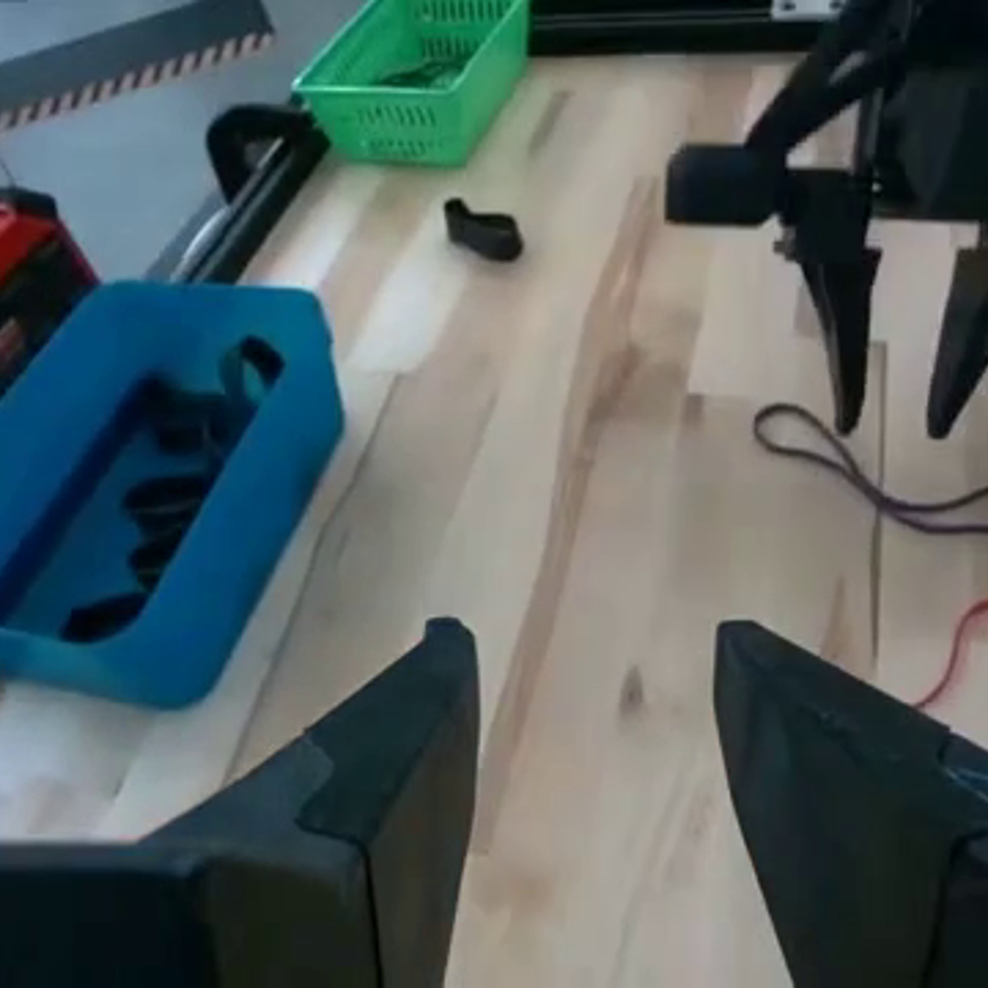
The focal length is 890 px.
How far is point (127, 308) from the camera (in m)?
0.426
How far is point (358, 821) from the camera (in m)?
0.060
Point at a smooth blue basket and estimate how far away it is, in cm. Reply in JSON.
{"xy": [12, 539], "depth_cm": 38.9}
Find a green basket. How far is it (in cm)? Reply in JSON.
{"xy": [410, 124], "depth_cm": 53.9}
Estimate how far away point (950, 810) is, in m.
0.061
